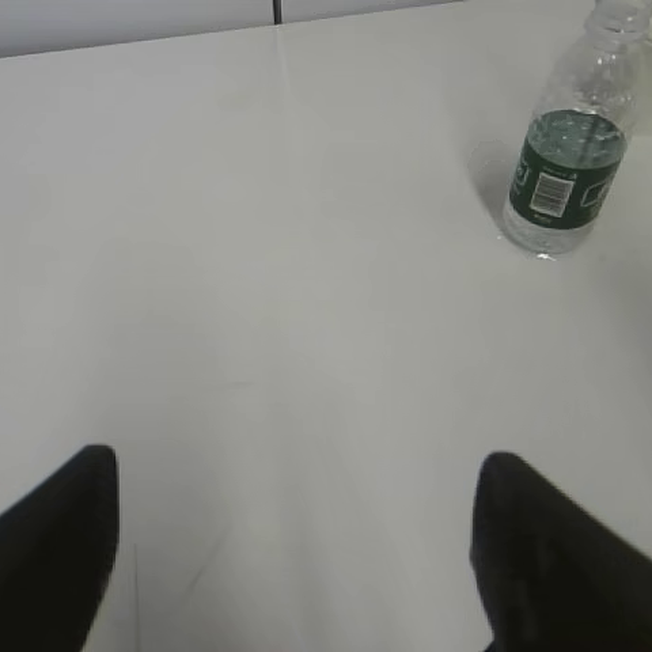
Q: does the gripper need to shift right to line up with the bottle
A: Yes
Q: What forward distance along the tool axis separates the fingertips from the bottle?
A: About 319 millimetres
